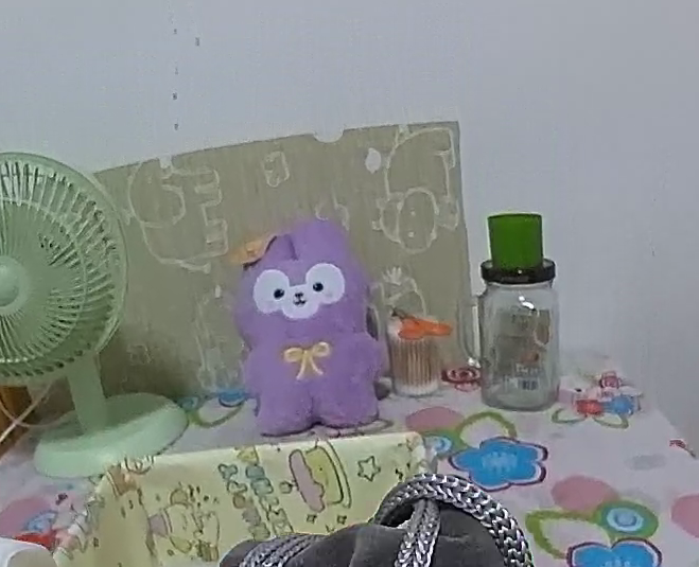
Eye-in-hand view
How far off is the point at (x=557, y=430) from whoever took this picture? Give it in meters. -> 0.565 meters.
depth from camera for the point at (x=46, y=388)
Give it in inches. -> 30.0 inches.
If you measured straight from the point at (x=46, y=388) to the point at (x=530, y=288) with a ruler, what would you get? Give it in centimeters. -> 58.9 centimeters.
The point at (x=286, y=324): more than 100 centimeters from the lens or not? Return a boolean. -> False
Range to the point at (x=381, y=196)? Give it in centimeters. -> 71.9 centimeters.
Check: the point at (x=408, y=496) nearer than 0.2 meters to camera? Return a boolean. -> True
